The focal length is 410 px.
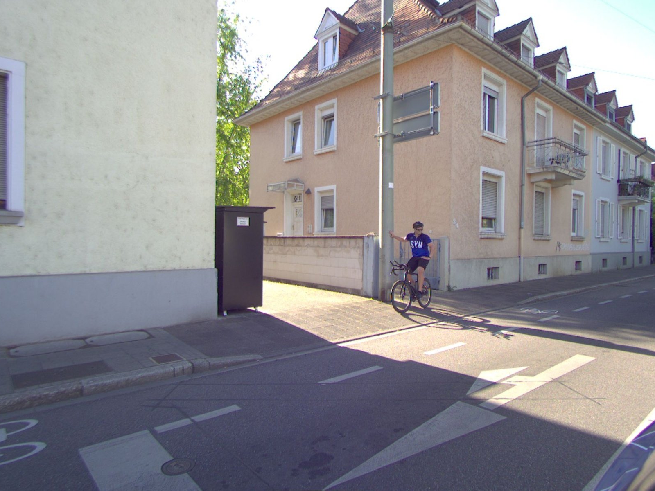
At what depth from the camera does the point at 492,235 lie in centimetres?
1382

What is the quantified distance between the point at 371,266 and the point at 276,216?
993 cm

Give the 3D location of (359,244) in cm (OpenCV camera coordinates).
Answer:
(79, -2, 1027)

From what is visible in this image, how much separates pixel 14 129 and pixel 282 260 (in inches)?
325

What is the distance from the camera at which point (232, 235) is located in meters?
7.34

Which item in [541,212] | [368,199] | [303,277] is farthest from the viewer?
[541,212]

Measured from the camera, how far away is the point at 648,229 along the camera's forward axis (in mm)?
28092

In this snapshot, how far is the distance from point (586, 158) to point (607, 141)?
4138 millimetres

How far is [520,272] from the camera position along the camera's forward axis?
597 inches

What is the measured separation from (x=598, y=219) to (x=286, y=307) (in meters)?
19.7

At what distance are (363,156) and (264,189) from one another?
6.70 meters

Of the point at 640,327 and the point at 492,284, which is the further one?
the point at 492,284

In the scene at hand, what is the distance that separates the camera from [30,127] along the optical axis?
5.34 meters

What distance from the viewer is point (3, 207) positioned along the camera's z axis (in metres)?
5.31

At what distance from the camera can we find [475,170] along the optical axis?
13.0 metres

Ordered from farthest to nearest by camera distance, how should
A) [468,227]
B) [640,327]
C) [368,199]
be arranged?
[368,199], [468,227], [640,327]

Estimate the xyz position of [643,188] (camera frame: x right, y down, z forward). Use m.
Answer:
(17.91, -3.11, 23.56)

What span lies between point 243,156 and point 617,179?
23581mm

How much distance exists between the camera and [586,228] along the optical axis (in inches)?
788

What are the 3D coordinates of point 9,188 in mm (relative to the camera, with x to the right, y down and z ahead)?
(-4207, -724, 5239)

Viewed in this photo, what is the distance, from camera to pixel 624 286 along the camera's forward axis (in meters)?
14.7

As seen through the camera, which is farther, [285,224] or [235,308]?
[285,224]

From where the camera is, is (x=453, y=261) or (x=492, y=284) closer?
(x=453, y=261)
